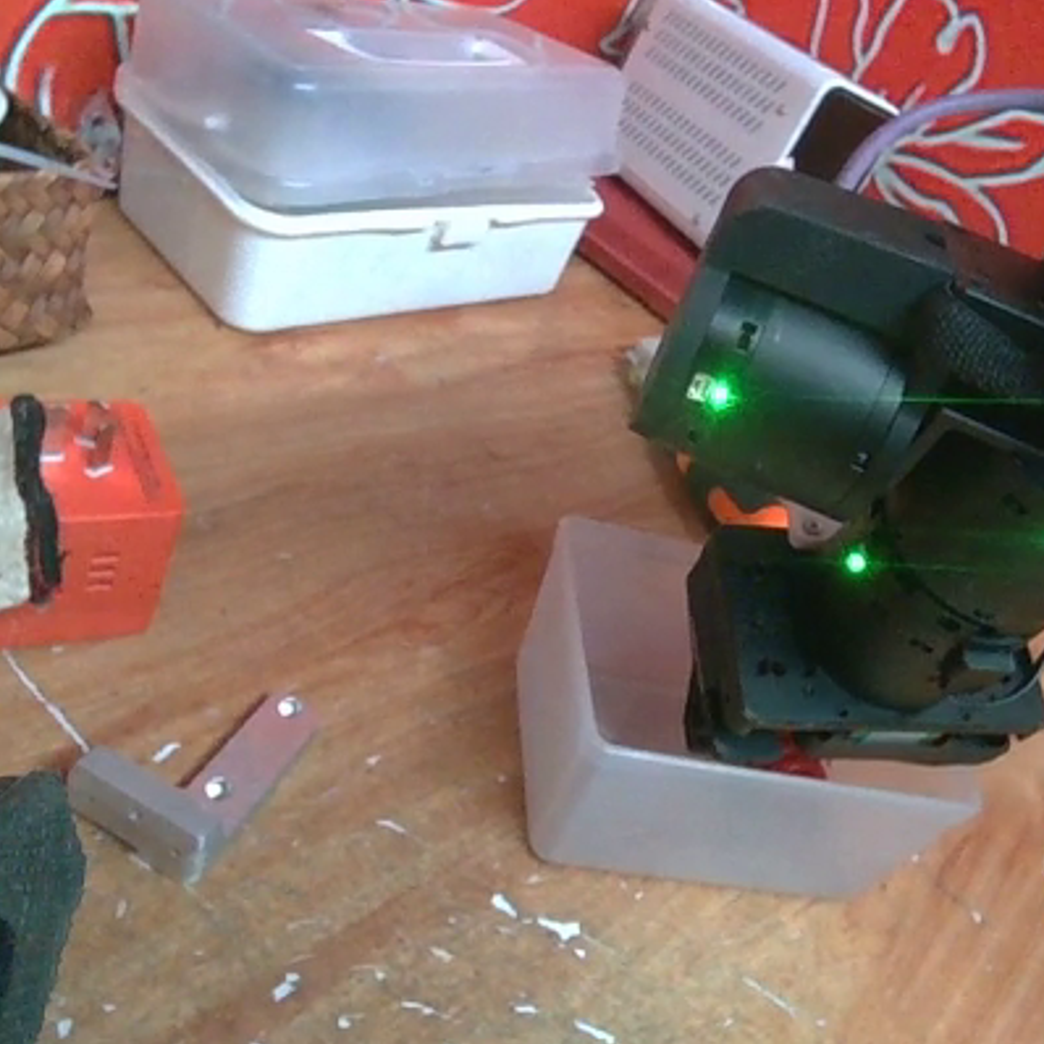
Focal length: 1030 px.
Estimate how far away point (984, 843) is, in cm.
43.1
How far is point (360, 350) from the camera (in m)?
0.556
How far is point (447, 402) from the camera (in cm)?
54.7
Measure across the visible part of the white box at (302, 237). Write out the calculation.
Physical span ≈ 26.8 cm
Edge pixels: (121, 206), (558, 282)
Span in pixels = √((558 − 121)² + (282 − 206)²) = 444 px
